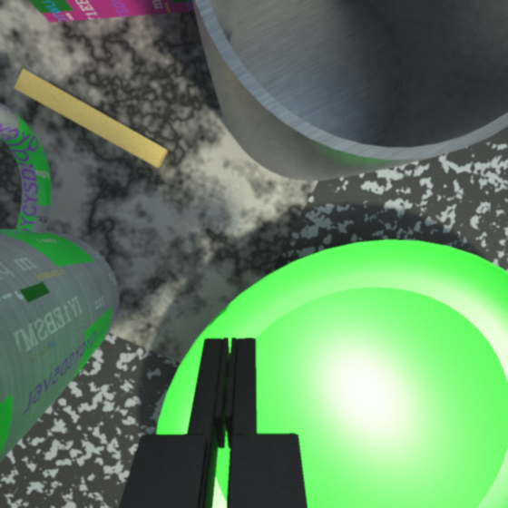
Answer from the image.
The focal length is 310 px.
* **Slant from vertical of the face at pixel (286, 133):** 1 deg
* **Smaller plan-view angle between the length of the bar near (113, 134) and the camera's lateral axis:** 29 deg
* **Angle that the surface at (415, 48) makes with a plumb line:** 4 deg
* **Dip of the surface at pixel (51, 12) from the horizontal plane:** 90 deg
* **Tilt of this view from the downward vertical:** 8 deg
